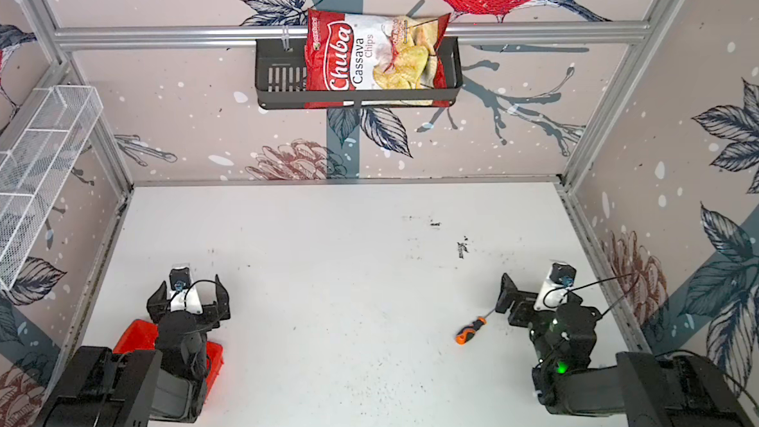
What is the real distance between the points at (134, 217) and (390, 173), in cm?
66.9
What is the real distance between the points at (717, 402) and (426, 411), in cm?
46.7
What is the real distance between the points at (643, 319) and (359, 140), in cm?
75.2
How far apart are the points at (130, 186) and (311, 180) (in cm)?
48.8
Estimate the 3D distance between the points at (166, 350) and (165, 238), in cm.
47.2
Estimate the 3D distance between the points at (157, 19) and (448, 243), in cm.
78.8
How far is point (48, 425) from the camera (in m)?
0.457
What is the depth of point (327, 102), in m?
0.919
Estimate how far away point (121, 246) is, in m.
1.120
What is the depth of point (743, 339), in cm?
75.7
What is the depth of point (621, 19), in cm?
94.4
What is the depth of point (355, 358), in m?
0.920
